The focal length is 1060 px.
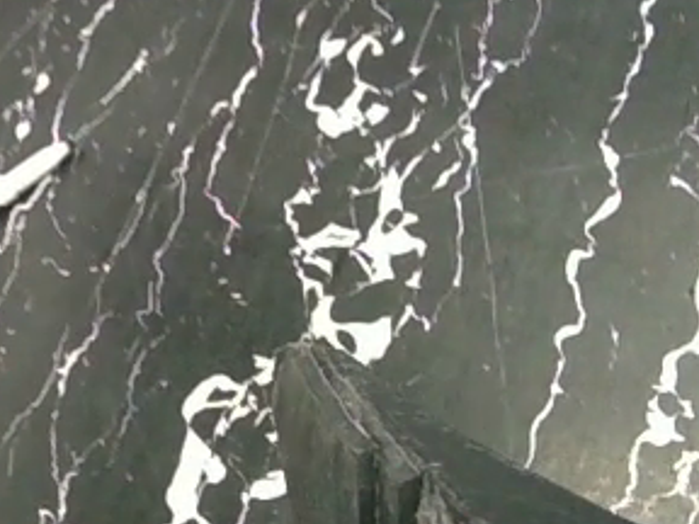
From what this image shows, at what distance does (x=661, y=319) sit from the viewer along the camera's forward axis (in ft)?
1.052

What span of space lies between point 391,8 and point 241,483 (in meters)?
0.176

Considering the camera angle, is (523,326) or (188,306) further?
(188,306)

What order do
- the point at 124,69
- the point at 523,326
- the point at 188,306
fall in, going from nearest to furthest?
the point at 523,326, the point at 188,306, the point at 124,69

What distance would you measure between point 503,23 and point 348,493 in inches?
11.41

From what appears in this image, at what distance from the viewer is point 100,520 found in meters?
0.344

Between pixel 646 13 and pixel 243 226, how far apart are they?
146mm

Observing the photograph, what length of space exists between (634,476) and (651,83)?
0.399 feet

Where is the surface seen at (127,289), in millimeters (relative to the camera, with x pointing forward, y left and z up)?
(373, 80, -10)

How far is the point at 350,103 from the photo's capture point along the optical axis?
0.375 metres

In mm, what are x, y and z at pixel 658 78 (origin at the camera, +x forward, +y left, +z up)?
(348, -92, 57)

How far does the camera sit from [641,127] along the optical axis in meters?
0.343

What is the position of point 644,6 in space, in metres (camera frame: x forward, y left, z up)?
(0.359, -0.091, 0.082)

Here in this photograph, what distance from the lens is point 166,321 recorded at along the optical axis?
0.364m

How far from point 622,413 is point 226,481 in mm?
119

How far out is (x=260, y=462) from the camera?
33.6cm

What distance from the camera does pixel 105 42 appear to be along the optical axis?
41.9 centimetres

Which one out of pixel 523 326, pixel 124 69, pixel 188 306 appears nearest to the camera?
pixel 523 326

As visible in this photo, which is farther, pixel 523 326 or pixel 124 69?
pixel 124 69

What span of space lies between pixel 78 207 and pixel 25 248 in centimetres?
2.7

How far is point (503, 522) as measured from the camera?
85mm

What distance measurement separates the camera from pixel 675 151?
13.29 inches
